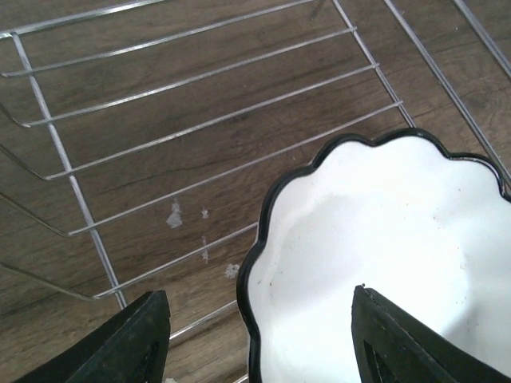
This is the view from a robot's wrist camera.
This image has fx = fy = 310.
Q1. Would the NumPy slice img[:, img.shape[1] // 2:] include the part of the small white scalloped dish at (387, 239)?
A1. yes

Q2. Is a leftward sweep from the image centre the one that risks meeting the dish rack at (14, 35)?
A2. yes

